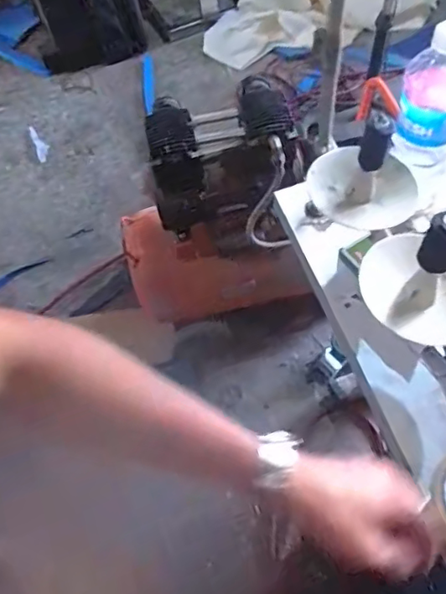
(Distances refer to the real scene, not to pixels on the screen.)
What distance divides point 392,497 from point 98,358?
0.788 ft

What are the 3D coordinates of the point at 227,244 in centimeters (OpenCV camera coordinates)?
(1.1, -12.6, 124.9)

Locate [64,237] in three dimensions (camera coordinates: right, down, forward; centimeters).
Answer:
(-50.8, -19.9, 176.3)

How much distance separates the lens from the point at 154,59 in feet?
7.38

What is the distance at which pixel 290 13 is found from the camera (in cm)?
214.0

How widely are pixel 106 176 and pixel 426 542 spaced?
1640 mm

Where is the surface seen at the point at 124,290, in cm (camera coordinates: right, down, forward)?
(-28.3, -2.7, 160.1)

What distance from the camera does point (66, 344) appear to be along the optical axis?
1.264ft

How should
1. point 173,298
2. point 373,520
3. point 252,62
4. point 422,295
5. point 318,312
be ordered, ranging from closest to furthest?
point 373,520, point 422,295, point 173,298, point 318,312, point 252,62

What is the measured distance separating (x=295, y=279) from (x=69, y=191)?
3.088 ft

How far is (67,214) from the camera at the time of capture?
1825mm

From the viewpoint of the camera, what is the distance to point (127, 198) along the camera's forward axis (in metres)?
1.75

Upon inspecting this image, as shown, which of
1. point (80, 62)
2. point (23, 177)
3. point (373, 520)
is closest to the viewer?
point (373, 520)

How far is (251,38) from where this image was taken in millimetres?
2072

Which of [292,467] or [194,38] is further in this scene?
[194,38]

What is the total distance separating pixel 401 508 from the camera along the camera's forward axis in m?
0.43

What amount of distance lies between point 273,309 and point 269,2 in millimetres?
1436

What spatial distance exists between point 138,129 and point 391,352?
1523 mm

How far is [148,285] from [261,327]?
1.215ft

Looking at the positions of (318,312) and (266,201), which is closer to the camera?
(266,201)

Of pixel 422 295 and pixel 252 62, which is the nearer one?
pixel 422 295

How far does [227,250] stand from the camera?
4.128 feet

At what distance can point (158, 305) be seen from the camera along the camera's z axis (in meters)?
1.37
